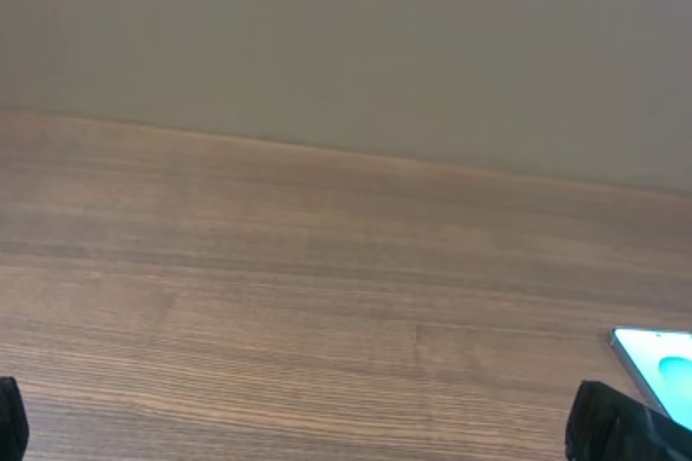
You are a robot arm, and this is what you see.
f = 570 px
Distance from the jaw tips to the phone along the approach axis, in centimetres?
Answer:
19.8 cm
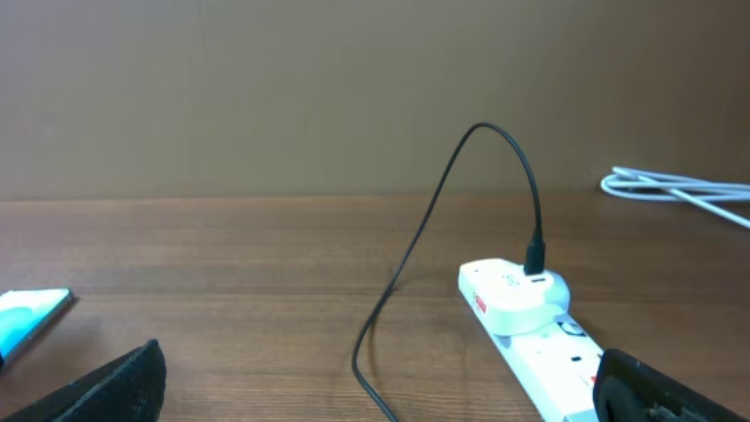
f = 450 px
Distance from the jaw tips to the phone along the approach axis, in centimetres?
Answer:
25.0 cm
